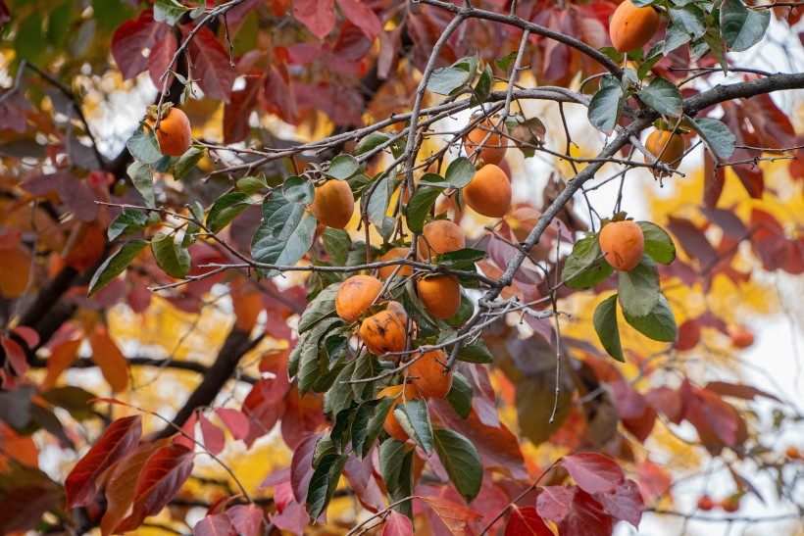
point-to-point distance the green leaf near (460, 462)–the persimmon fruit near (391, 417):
0.16 m
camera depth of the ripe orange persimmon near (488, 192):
1.28 m
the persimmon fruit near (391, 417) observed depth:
1.24 m
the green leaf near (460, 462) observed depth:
1.36 m
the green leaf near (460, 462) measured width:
0.04 m
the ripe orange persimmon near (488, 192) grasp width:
0.06 m
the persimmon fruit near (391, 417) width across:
0.06 m
